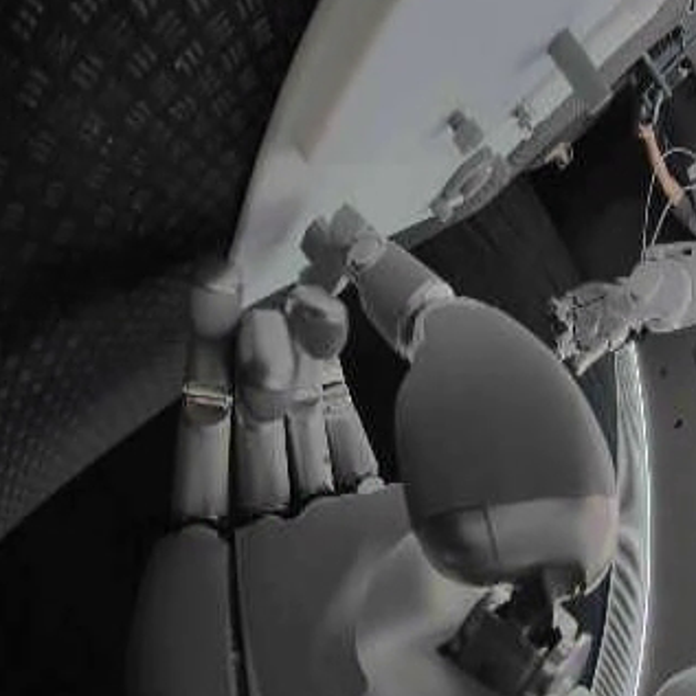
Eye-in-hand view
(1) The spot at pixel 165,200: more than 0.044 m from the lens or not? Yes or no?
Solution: yes
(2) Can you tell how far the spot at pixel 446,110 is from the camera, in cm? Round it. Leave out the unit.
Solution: 10
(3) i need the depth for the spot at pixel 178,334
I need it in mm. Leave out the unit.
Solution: 147
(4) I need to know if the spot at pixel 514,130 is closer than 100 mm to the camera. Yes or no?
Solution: no
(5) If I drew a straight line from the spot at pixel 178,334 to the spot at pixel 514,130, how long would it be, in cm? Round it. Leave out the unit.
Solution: 32
